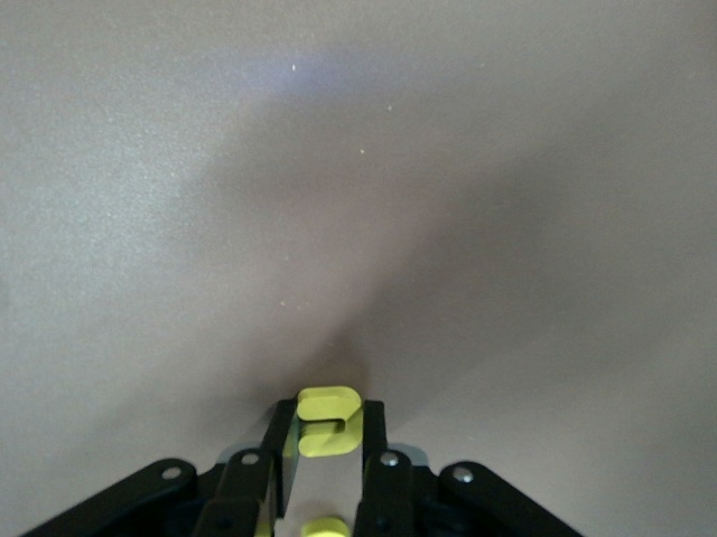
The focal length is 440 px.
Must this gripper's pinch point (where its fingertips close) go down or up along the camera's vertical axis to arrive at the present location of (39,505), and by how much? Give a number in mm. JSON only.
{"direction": "down", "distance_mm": 26}

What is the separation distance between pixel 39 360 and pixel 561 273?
0.189 m

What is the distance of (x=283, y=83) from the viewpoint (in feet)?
0.452

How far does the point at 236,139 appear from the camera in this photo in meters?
0.139

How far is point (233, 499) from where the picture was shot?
0.315 ft

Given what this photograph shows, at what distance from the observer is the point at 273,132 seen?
0.461ft

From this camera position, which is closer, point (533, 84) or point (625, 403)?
point (533, 84)

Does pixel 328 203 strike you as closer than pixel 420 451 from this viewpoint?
Yes

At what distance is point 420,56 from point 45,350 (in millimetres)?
160

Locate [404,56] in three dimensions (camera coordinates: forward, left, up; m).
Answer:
(0.141, -0.014, 0.070)

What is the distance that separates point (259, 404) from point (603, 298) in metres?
0.139

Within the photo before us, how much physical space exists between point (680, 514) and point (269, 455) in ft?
0.655

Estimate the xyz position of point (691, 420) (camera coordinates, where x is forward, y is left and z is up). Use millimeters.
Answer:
(188, -145, -66)

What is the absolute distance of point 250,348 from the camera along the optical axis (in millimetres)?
155

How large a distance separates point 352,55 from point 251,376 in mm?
115

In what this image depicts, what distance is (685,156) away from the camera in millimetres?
161

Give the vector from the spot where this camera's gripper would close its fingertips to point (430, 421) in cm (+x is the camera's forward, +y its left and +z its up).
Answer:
(0.7, -3.8, 0.0)

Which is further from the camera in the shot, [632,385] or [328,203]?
[632,385]

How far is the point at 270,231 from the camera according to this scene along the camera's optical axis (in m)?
0.147

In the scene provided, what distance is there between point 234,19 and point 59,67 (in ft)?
0.177

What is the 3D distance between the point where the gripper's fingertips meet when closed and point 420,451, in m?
0.038

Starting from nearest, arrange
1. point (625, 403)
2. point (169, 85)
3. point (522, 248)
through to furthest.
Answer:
point (169, 85) < point (522, 248) < point (625, 403)

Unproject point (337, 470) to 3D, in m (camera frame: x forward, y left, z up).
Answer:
(0.170, 0.009, -0.079)

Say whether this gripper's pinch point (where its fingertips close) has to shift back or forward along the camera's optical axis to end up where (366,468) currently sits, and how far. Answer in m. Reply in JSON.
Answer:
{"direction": "back", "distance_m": 0.049}

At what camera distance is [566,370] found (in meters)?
0.174

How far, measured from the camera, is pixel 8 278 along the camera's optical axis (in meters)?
0.139

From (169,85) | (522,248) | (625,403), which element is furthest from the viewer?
(625,403)
